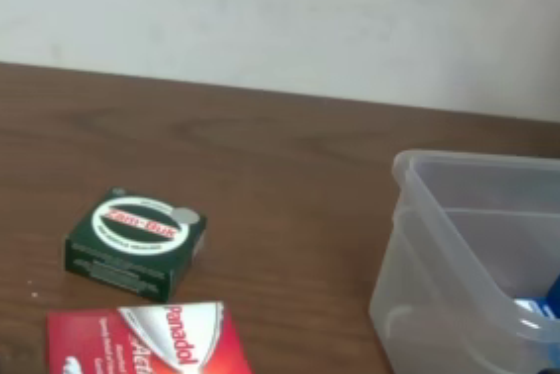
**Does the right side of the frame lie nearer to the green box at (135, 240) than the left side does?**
No

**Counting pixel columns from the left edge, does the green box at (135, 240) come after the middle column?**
No

